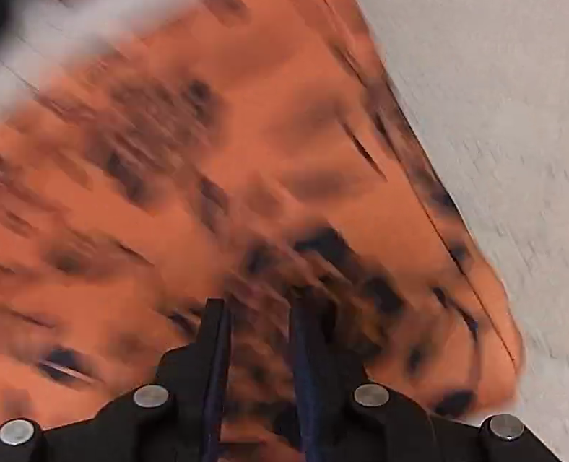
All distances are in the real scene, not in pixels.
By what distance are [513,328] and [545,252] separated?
0.032m

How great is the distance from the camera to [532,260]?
0.145 m

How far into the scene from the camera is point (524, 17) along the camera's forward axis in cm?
18.5

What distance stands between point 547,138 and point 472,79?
0.152 feet

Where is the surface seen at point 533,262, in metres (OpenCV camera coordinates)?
(0.092, 0.013, 0.144)

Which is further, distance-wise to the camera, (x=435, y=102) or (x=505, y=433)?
(x=435, y=102)

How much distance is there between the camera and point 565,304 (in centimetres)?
13.4

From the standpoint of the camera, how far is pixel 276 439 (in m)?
0.143

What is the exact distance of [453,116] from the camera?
17.9cm

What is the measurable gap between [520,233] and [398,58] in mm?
106

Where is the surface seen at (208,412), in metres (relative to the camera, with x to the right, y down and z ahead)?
(-0.015, 0.037, 0.083)

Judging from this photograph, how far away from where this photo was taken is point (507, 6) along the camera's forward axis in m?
0.191

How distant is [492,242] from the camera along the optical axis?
0.153 m

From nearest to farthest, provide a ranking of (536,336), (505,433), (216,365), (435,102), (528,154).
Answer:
1. (505,433)
2. (216,365)
3. (536,336)
4. (528,154)
5. (435,102)

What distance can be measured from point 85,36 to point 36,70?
0.197 ft

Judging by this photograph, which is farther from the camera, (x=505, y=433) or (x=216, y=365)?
(x=216, y=365)

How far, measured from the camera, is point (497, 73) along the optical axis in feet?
0.588

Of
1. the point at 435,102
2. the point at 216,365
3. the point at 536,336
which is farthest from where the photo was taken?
the point at 435,102

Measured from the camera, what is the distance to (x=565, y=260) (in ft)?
0.457

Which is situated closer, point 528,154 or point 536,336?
point 536,336

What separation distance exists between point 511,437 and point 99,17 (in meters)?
0.423

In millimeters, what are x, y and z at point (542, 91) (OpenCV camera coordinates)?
(118, -60, 168)

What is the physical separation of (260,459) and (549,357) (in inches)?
4.21
